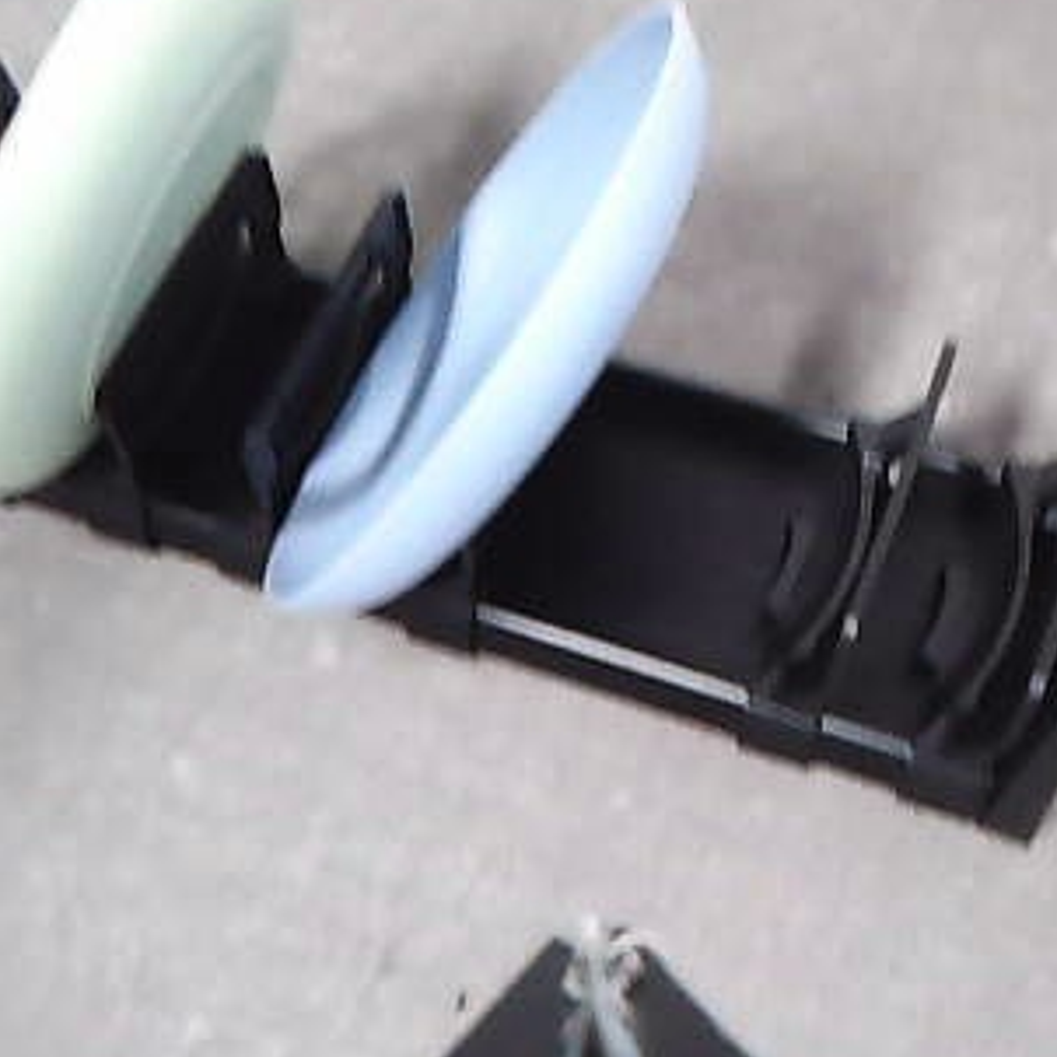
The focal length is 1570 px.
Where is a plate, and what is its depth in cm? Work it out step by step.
Position in the image: (607, 204)
Opposite edges: (319, 610), (696, 45)
Span in the image = sqrt((696 - 319)^2 + (610 - 45)^2) = 679 px
Real span ≈ 17.0 cm
Distance = focal length * real span / span in the image = 1570 * 17.0 / 679 = 39.3 cm
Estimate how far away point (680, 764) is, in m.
0.48
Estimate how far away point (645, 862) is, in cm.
46.7
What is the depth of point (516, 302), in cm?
47.3
